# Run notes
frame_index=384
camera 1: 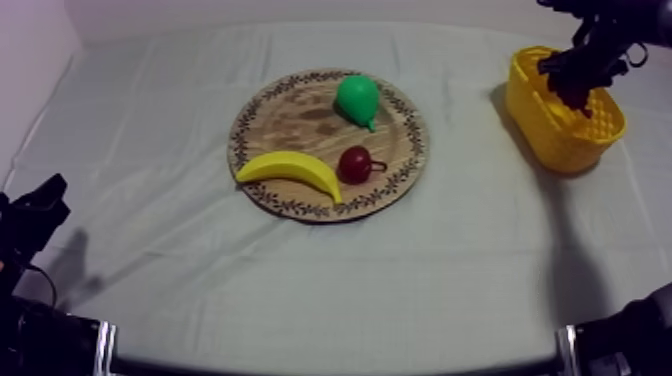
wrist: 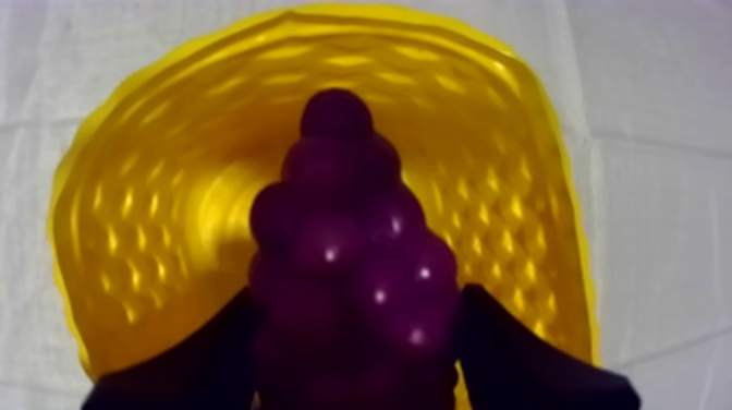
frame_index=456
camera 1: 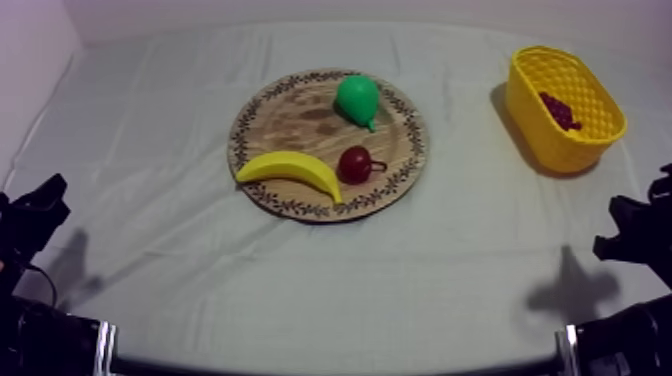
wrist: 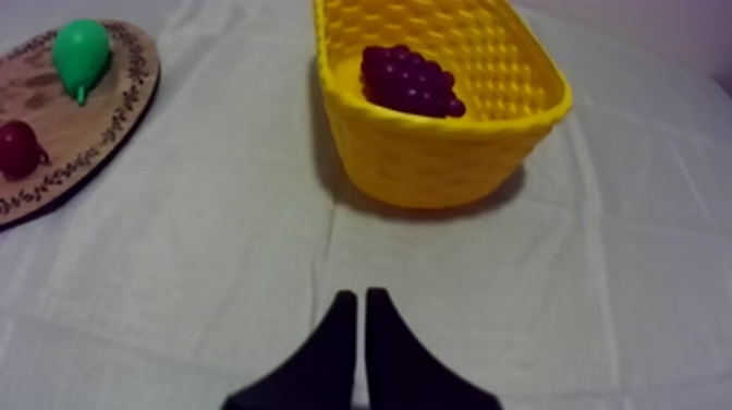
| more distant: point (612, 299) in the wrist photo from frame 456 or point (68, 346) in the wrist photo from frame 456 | Point (612, 299) in the wrist photo from frame 456 |
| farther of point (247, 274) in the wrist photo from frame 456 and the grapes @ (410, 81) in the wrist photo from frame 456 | The grapes @ (410, 81) in the wrist photo from frame 456 |
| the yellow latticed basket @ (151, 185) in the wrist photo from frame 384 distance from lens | 165 mm |
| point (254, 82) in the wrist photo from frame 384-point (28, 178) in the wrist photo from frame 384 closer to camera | Point (254, 82) in the wrist photo from frame 384 |
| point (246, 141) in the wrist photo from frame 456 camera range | 334 mm |
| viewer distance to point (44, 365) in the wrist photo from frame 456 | 202 mm |
